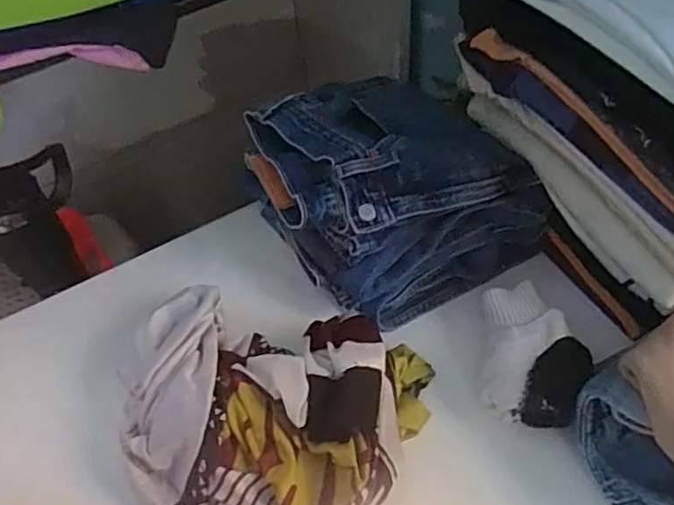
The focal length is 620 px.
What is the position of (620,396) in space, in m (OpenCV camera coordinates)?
(0.230, 0.117, 0.490)

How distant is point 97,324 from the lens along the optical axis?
2.248ft

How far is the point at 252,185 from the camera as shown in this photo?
0.708 m

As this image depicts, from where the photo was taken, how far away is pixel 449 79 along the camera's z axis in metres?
0.904

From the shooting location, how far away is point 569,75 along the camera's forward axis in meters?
0.505

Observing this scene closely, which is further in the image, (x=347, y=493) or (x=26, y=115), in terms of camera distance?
(x=26, y=115)

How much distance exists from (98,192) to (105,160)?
0.060m

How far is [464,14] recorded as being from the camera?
0.607 m

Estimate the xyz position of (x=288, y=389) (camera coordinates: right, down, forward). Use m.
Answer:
(-0.040, 0.114, 0.520)

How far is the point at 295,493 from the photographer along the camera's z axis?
50.2 cm

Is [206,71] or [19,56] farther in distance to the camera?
[206,71]

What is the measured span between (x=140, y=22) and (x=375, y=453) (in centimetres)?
46.5

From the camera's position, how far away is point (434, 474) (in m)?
0.558

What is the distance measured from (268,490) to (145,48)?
44.1cm

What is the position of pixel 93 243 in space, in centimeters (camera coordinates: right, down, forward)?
(-39.6, -1.5, 103.8)

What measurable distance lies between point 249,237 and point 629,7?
0.459 m

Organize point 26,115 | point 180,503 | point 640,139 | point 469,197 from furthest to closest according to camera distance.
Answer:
point 26,115 → point 469,197 → point 180,503 → point 640,139

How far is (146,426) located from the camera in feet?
1.768

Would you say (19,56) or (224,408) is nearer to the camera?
(224,408)

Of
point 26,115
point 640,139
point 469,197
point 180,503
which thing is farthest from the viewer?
point 26,115

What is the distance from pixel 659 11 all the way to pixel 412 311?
354mm

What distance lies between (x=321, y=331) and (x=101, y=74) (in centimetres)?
68.9

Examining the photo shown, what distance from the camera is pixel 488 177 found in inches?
23.22
